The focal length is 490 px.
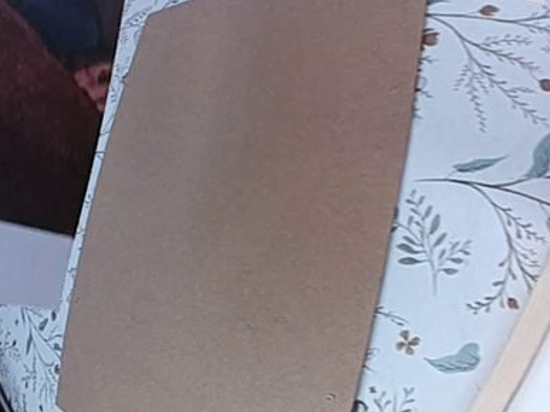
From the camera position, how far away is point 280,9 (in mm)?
354

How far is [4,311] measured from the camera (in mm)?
535

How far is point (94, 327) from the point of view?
0.399 metres

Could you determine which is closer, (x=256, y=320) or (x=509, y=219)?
(x=509, y=219)

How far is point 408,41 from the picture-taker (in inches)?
10.90

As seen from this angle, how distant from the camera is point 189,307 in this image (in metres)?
0.332

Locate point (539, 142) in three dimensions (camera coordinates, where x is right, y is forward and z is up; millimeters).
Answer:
(131, 217, 34)

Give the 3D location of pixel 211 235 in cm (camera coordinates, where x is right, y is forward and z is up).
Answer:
(-4.5, 33.6, -2.0)

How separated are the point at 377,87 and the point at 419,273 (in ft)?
0.378

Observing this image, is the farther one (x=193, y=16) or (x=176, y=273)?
(x=193, y=16)

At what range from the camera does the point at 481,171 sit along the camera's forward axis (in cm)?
23.2

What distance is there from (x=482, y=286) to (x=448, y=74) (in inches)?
4.72

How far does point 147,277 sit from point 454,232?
238mm

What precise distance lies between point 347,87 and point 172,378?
23.2 cm

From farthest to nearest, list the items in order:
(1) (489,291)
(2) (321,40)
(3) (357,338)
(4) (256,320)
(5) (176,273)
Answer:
(5) (176,273) > (2) (321,40) > (4) (256,320) > (3) (357,338) > (1) (489,291)

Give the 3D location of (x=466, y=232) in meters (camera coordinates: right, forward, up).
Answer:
(0.096, 0.230, -0.012)

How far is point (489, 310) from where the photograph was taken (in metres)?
0.212

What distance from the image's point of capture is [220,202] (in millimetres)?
338

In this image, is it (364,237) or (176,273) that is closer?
(364,237)

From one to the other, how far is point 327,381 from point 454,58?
0.641 feet

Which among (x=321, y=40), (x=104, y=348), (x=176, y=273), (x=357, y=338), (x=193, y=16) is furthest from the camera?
(x=193, y=16)

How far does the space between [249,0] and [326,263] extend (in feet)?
0.771

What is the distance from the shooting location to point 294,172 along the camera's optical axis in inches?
12.00
